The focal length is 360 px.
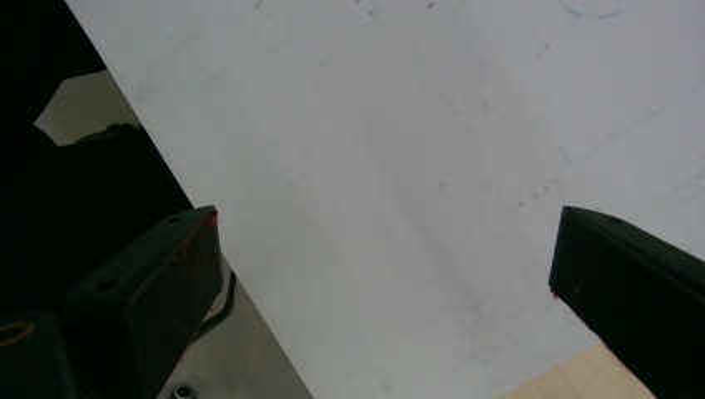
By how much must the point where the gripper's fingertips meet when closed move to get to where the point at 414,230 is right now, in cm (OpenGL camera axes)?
(4.4, -2.0, -19.3)

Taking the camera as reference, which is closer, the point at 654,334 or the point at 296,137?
the point at 654,334

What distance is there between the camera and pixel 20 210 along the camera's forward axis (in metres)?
0.385

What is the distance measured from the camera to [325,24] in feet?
0.955

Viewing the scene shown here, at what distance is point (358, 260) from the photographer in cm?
31.2

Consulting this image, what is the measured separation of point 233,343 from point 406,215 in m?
0.822

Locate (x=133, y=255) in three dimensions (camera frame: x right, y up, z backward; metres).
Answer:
(-0.042, -0.011, -0.069)

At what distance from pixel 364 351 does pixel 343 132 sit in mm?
192

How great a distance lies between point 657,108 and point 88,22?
0.479 m

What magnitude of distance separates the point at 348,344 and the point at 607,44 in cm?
32.2

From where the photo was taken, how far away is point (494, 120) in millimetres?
290

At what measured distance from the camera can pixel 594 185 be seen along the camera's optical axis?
0.287 metres

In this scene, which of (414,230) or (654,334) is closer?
(654,334)

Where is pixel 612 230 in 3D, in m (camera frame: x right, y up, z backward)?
(0.054, -0.006, -0.074)

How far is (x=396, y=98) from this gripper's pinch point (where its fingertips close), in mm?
205

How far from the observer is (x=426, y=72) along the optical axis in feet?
0.955

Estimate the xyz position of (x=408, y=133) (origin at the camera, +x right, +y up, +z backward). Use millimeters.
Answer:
(46, 54, -298)

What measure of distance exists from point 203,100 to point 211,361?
0.870 m

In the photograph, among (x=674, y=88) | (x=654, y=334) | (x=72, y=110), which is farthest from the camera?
(x=72, y=110)

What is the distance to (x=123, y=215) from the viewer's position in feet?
1.374

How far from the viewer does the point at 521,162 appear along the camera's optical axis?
11.47 inches

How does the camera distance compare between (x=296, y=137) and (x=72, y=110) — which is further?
(x=72, y=110)

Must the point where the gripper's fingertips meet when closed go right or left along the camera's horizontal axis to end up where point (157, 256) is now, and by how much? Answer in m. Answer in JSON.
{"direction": "left", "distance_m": 0.045}

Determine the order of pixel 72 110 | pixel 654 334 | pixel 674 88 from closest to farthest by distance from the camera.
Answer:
pixel 654 334 < pixel 674 88 < pixel 72 110

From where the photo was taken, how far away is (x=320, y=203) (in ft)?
1.018

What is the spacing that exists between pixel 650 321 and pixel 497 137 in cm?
24.6

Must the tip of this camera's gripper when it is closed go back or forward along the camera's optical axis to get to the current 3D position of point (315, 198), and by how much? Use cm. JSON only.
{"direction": "forward", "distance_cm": 19.8}
